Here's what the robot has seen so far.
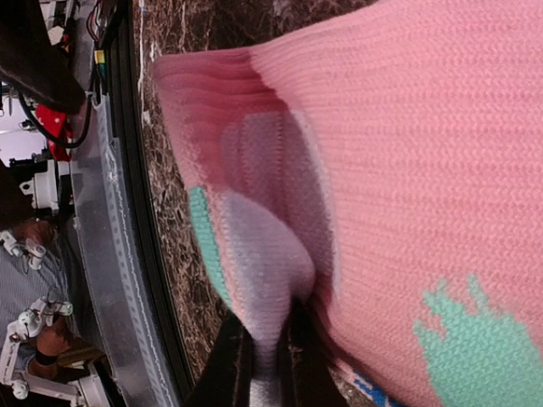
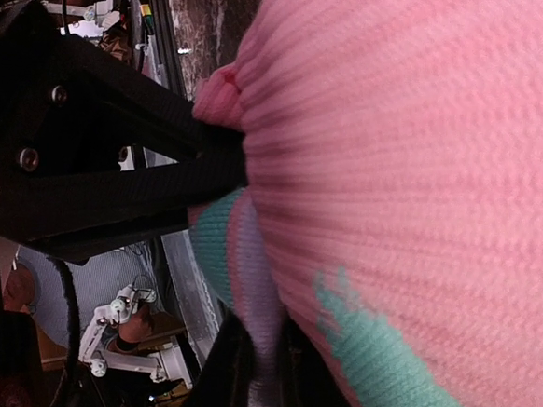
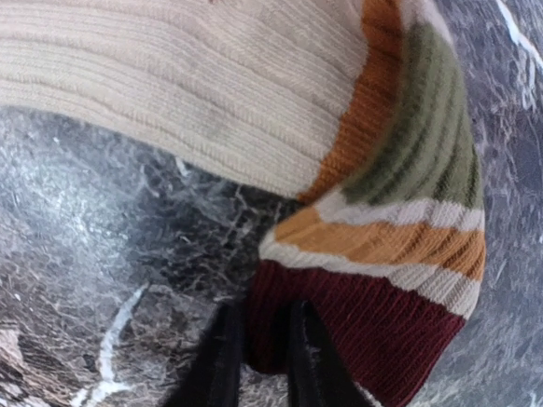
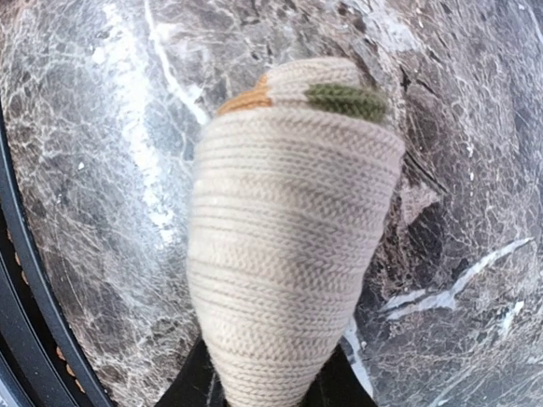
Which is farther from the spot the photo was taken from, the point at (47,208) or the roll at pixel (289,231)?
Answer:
point at (47,208)
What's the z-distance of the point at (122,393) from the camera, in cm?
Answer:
10.0
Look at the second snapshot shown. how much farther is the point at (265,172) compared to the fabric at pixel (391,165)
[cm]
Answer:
2.5
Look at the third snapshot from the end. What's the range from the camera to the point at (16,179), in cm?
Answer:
6.3
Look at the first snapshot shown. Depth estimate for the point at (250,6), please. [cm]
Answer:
9.9
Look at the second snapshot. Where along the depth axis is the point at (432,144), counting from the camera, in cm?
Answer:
3.8
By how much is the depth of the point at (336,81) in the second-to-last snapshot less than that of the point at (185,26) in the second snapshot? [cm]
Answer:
9.2
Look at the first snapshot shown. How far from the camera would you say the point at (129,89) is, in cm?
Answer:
21.0
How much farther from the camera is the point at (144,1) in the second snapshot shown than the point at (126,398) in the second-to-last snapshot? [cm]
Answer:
20.2
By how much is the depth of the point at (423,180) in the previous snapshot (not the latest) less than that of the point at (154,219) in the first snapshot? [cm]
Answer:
12.3
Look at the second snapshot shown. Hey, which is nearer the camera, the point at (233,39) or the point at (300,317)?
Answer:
point at (300,317)
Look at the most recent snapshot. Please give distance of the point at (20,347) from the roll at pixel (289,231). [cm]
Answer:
12.6
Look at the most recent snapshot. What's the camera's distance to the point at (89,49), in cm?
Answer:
7.9
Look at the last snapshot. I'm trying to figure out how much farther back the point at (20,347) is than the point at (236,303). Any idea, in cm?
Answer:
4.3
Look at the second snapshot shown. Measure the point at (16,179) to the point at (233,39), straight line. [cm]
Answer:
8.7
